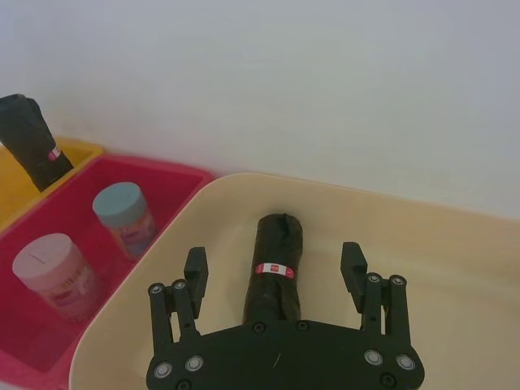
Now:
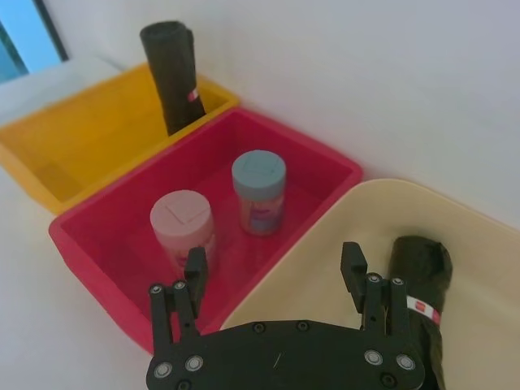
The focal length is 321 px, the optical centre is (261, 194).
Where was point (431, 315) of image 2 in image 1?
[284, 272]
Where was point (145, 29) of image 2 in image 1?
out of view
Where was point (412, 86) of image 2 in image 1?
[216, 97]
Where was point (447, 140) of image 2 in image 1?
[259, 131]
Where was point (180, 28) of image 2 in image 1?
[20, 98]
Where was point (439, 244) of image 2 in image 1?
[285, 214]
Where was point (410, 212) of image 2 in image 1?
[259, 197]
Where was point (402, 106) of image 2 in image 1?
[218, 114]
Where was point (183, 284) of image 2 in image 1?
on the gripper
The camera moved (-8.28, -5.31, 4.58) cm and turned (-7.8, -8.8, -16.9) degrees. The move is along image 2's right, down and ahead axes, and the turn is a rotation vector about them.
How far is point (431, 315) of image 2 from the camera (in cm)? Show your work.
In image 1: (284, 272)
Lens distortion: small
Corrected for the turn = (284, 272) rotated by (7.8, 8.8, 16.9) degrees = (315, 239)
Shift in x = 315 - 431 = -116 px
Pixels from centre = 315 - 261 = 54 px
Depth = (focal length * move right - pixels from centre * move ahead) / shift = (321 * (-8.28) - 54 * 4.58) / (-116) = (-2657.88 - 247.32) / (-116) = -2905.2 / (-116) = 25.0 cm
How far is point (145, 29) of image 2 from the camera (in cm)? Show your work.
In image 1: out of view, so can't triangulate
Depth by eye ~ 31.5 cm
